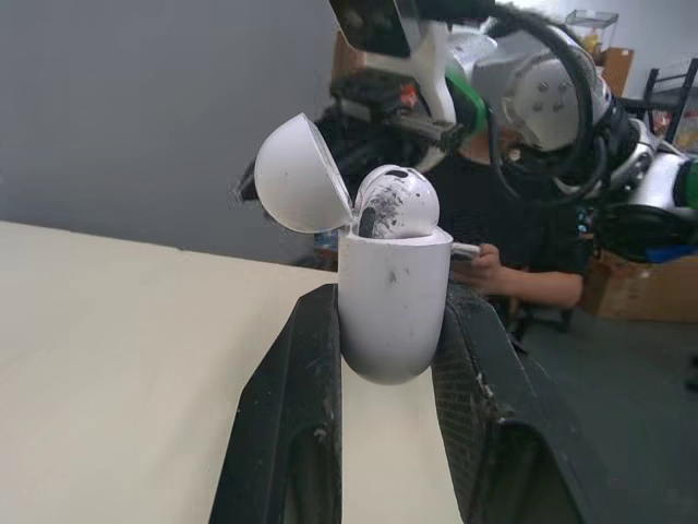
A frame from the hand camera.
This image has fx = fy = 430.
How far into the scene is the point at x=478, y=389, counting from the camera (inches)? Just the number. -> 2.4
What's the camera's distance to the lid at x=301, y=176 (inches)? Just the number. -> 2.9
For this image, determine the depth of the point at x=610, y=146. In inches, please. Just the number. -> 11.0
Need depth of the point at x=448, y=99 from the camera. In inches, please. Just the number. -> 8.0
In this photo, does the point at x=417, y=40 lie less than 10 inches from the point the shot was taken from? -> Yep
